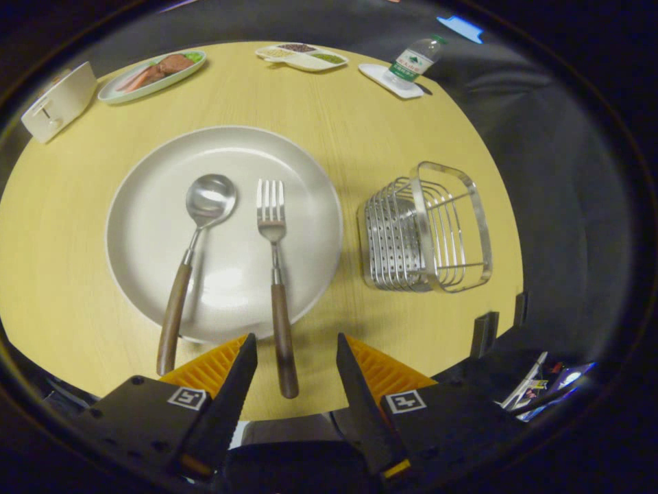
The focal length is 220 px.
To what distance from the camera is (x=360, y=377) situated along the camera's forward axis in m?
0.090

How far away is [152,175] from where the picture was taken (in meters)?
0.162

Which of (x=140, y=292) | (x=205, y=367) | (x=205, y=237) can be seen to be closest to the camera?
(x=205, y=367)

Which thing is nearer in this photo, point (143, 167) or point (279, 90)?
point (143, 167)

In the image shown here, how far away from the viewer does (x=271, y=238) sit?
19.5 cm

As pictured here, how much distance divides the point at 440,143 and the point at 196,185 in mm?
391

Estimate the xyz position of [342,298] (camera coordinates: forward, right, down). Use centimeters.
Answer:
(21.3, 1.4, 5.7)

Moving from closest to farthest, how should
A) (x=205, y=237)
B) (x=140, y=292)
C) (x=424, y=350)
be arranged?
(x=140, y=292), (x=205, y=237), (x=424, y=350)

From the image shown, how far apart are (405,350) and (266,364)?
15.5 cm

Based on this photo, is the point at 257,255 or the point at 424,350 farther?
the point at 424,350

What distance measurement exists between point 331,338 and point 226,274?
120mm

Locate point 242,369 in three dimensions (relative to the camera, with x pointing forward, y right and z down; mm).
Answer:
(102, -47, 79)

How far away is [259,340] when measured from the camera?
0.592 ft

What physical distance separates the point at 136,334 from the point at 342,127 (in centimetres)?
36.9

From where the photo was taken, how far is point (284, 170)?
0.208m

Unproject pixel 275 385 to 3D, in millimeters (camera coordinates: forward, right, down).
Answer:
(171, -48, 152)

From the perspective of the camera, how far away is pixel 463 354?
0.257 metres

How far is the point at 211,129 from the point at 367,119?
0.225m

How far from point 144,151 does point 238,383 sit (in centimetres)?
28.2

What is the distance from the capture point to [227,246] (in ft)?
0.608

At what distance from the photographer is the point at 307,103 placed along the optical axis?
0.839ft

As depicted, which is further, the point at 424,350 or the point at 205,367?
the point at 424,350

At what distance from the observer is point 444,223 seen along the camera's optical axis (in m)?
0.287
